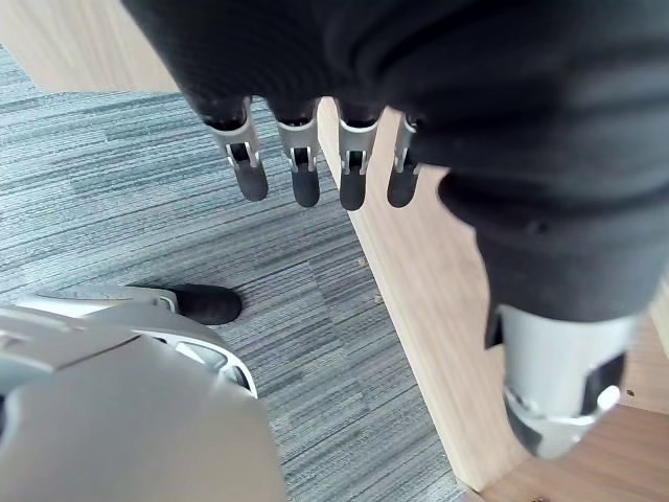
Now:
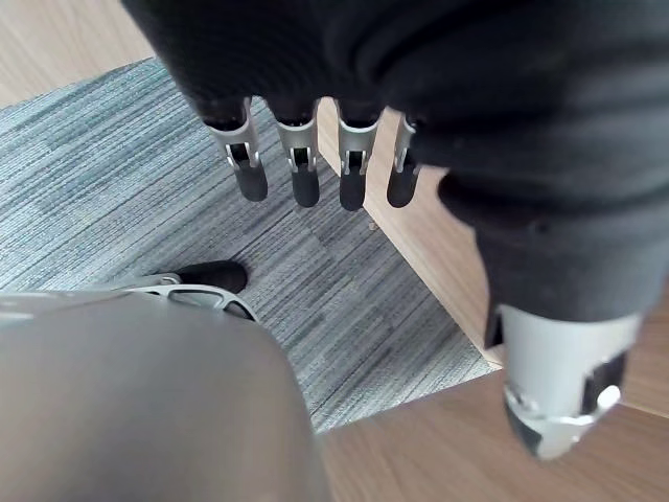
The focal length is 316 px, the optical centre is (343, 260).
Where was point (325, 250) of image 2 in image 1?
[325, 308]
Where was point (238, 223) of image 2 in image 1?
[252, 257]
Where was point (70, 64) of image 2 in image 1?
[156, 76]
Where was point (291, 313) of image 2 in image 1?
[271, 361]
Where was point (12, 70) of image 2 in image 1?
[101, 64]
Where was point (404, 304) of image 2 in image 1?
[386, 388]
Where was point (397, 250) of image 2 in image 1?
[395, 329]
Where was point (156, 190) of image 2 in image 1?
[187, 205]
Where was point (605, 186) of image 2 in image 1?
on the gripper
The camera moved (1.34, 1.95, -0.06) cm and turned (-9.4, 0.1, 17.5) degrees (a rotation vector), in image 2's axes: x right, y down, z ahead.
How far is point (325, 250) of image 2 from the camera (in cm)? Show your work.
Match in image 1: (325, 308)
Lens distortion: small
Corrected for the turn = (325, 308) rotated by (9.4, -0.1, -17.5) degrees = (332, 260)
Disparity in y = 260 − 250 = 10 px
Pixels from centre = 260 − 260 = 0 px
Depth = (focal length × move down − pixels from centre × move ahead) ÷ disparity = (316 × 1.95 − 0 × (-0.06)) ÷ 10 = (616.2 − 0) ÷ 10 = 616.2 ÷ 10 = 61.6 cm
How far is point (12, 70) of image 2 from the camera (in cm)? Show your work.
Match in image 1: (101, 64)
Lens distortion: too large to triangulate
Depth ≈ 40.5 cm
